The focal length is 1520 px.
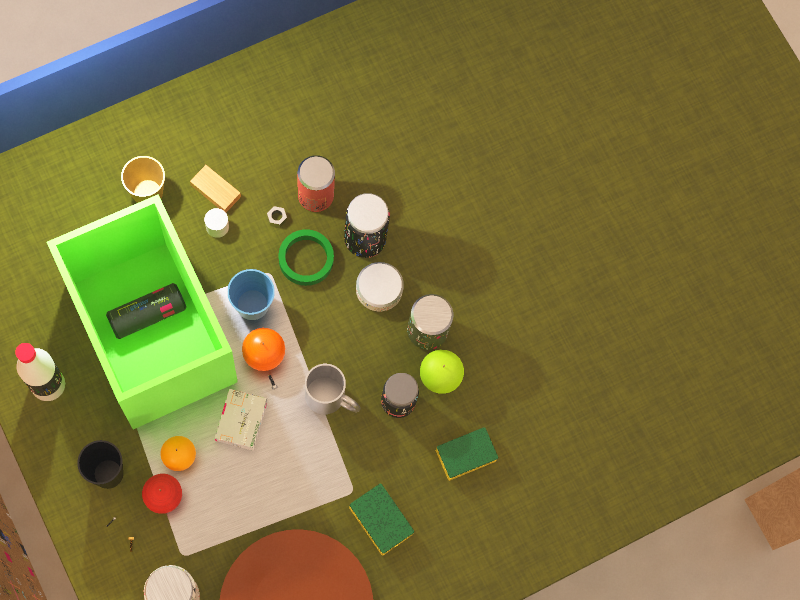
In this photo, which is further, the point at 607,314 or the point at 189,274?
the point at 607,314

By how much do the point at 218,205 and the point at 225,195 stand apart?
22 mm

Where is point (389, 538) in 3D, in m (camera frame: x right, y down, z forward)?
(-0.018, 0.408, 2.608)

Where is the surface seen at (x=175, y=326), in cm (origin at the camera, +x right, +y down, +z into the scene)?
(-40.0, 4.7, 272.0)

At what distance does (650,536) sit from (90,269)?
1.582 m

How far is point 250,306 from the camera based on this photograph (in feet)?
8.980

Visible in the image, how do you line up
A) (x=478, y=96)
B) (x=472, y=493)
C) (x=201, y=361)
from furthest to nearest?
(x=478, y=96) > (x=472, y=493) > (x=201, y=361)

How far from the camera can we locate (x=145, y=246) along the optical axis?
2724mm

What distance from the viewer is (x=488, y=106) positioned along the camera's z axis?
2.879 meters

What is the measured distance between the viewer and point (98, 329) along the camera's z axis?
2710mm

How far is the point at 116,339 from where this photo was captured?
2.706 m

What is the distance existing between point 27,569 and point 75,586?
0.859 metres

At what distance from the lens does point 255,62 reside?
2876mm

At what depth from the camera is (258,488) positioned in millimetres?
2650

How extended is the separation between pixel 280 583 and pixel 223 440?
264 millimetres

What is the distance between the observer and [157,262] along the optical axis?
9.025ft

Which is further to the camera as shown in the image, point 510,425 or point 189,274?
point 510,425
